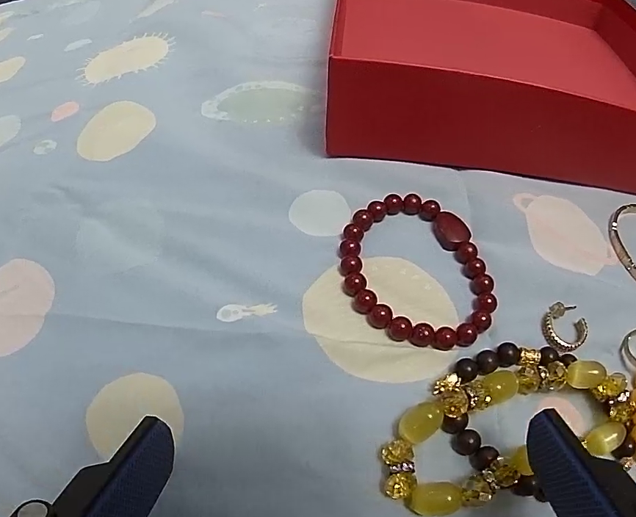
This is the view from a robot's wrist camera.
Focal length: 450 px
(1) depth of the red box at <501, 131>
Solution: Roughly 6.9 in.
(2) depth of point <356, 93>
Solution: Roughly 6.7 in.
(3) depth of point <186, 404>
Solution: Roughly 5.2 in.
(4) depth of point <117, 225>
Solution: Roughly 6.9 in.
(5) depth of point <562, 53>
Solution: Roughly 11.2 in.
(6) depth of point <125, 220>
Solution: Roughly 7.0 in.
